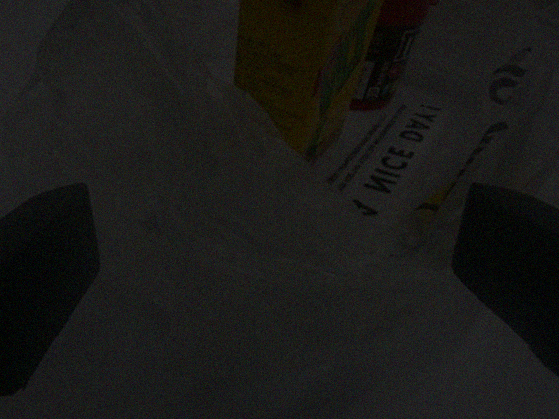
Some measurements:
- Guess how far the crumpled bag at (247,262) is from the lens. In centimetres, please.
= 10.3
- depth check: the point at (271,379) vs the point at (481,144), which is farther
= point at (481,144)
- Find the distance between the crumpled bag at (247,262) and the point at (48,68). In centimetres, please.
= 7.8
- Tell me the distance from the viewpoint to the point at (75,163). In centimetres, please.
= 15.4
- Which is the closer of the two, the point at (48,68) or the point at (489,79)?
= point at (48,68)
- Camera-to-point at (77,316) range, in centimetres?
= 13.6
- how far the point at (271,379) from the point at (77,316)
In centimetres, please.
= 7.6
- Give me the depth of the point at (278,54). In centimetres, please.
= 15.5
